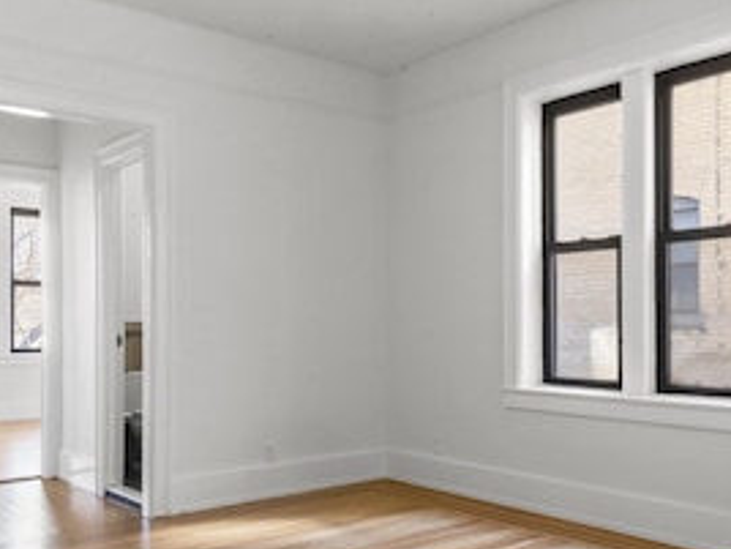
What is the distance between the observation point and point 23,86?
447cm

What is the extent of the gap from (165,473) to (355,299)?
1.71 meters

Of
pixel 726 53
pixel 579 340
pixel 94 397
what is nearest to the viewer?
pixel 726 53

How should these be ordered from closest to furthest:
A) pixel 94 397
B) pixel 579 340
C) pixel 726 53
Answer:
pixel 726 53 < pixel 579 340 < pixel 94 397

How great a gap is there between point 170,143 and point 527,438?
2.71 metres

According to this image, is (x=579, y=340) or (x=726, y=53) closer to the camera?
(x=726, y=53)

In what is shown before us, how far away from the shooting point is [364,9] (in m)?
4.76

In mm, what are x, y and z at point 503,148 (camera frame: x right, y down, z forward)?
(851, -762, 5055)

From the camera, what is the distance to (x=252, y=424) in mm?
5291

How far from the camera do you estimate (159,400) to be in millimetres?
4928

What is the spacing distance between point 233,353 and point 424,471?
1.50m

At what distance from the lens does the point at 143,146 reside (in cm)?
510

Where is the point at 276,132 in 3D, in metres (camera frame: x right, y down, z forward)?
(-0.55, -0.91, 5.48)

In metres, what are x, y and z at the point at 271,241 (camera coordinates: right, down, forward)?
(-0.59, -0.21, 5.43)

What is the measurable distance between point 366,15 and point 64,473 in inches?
152

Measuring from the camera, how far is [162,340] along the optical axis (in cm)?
495

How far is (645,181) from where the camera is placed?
4256 mm

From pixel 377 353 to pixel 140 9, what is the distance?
2.65 meters

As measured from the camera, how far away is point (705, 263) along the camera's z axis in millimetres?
4080

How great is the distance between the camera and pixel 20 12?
449 centimetres

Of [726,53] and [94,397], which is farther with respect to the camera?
[94,397]

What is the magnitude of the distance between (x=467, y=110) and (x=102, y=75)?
218 cm
